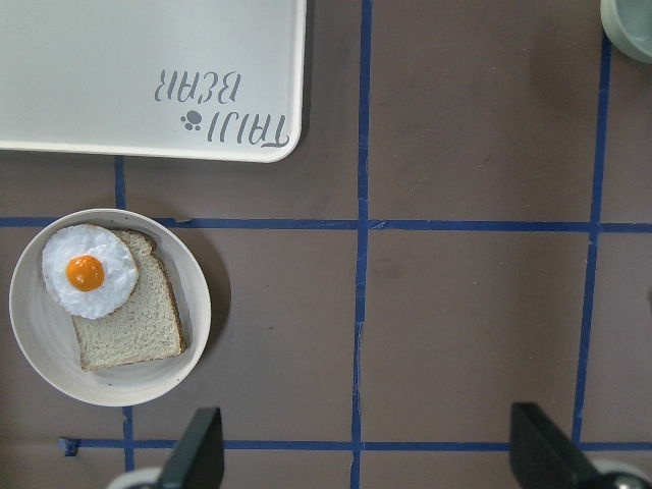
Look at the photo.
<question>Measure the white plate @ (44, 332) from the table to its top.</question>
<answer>approx. 1.0 in</answer>
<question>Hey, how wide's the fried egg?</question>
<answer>approx. 3.7 in</answer>
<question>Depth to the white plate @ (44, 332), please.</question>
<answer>approx. 18.7 in</answer>
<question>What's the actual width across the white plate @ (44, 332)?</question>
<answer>approx. 7.7 in</answer>
